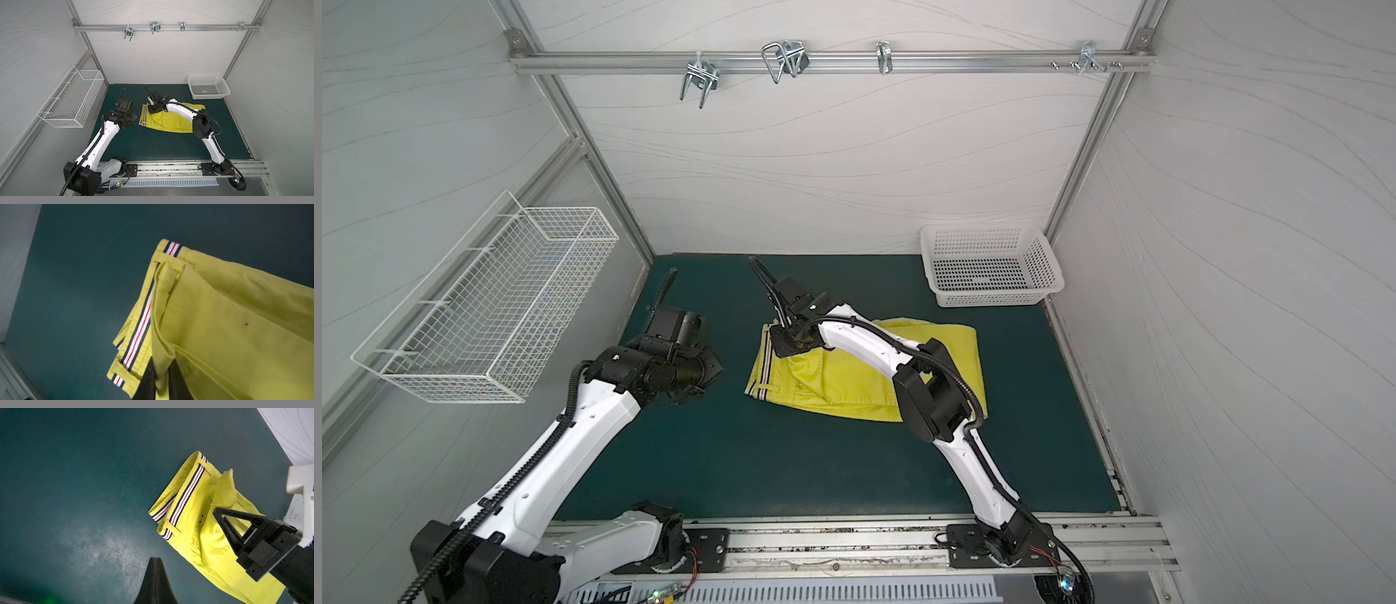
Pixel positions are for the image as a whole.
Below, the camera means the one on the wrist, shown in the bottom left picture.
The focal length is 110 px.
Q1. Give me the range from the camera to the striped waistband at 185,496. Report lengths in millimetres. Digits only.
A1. 248

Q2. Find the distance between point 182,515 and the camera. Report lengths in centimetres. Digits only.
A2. 25

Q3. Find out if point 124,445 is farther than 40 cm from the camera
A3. Nope.

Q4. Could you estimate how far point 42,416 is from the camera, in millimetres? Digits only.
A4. 196

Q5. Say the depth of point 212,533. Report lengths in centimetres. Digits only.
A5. 21

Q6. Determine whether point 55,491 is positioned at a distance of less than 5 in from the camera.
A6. Nope.

